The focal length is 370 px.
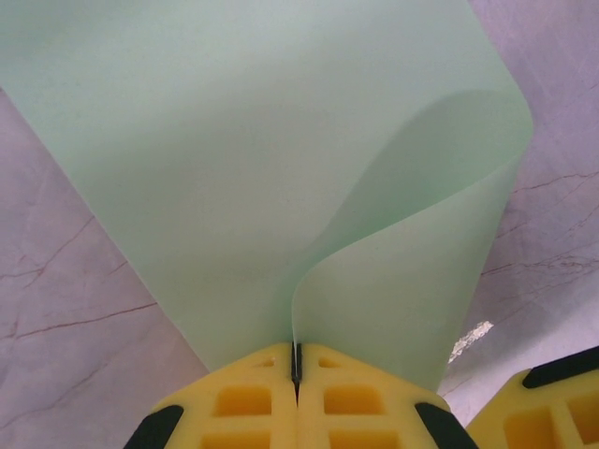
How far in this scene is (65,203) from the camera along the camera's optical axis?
0.236ft

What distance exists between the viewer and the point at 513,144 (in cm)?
10.6

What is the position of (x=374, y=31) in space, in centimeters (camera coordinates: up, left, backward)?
(4.6, -1.9, -8.6)

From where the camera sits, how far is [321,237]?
0.091m

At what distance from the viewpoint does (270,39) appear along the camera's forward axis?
79mm

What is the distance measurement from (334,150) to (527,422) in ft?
0.242

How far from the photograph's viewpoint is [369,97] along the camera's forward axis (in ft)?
0.291

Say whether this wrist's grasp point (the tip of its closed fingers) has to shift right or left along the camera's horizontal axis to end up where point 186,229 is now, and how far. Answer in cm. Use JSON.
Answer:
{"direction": "left", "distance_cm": 2.4}

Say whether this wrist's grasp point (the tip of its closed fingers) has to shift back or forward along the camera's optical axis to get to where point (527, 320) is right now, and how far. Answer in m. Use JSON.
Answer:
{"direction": "forward", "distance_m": 0.028}

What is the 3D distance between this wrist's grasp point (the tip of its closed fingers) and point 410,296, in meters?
0.036

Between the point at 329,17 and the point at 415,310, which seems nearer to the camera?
the point at 329,17

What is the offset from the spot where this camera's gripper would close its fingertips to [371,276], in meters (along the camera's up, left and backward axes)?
(0.022, -0.020, -0.005)

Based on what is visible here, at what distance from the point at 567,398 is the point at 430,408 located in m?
0.037

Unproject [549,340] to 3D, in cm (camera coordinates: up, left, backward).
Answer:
(-4.0, -8.9, -12.6)

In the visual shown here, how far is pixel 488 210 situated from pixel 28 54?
0.380 ft

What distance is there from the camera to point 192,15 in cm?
7.3

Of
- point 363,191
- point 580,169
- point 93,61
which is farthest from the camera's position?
point 580,169

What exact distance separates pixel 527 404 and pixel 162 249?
8.6cm

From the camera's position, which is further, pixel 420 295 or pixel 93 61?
pixel 420 295

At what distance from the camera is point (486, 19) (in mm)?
96

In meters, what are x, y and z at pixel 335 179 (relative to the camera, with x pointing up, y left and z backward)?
(0.011, -0.010, -0.089)

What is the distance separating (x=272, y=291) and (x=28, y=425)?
5.8 centimetres

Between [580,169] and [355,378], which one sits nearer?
[355,378]

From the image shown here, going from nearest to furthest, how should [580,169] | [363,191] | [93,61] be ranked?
[93,61], [363,191], [580,169]

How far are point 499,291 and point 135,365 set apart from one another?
10.6 centimetres

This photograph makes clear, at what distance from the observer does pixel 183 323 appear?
0.084 m

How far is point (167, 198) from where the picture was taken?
0.078 meters
